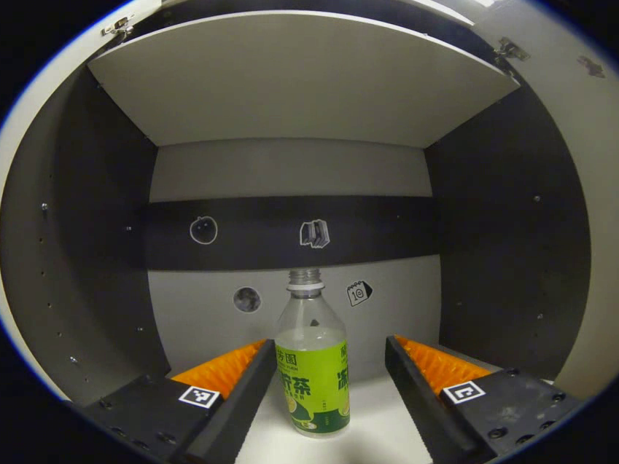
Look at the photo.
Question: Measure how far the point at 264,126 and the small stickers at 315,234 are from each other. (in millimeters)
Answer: Estimated: 202 millimeters.

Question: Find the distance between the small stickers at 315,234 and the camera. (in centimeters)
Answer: Its depth is about 34.0 centimeters.

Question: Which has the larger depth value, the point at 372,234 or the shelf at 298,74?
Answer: It would be the point at 372,234.

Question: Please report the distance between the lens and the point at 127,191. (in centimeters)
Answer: About 24.7 centimeters.

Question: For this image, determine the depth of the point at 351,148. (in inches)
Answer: It's about 14.5 inches away.

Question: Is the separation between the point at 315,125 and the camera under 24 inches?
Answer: Yes.

